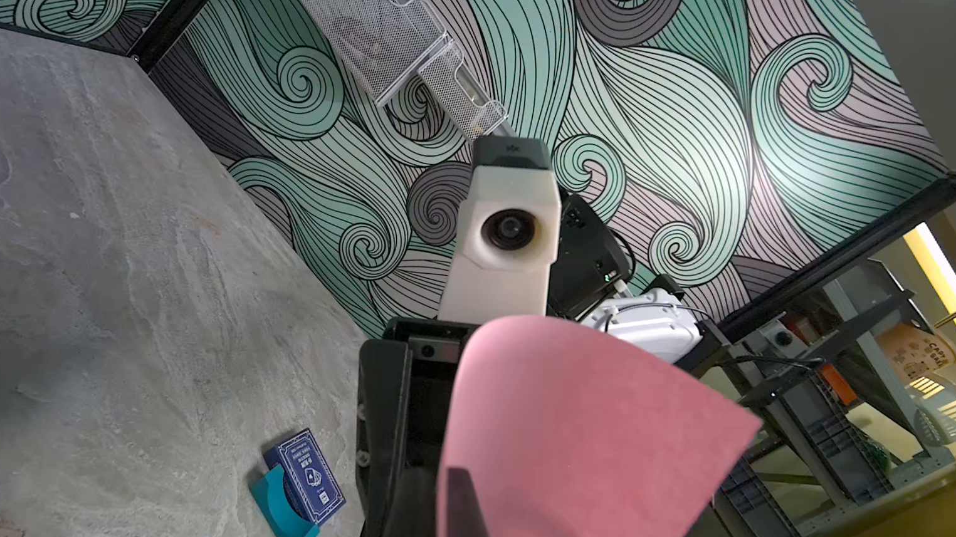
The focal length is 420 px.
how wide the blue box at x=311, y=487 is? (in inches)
2.2 inches

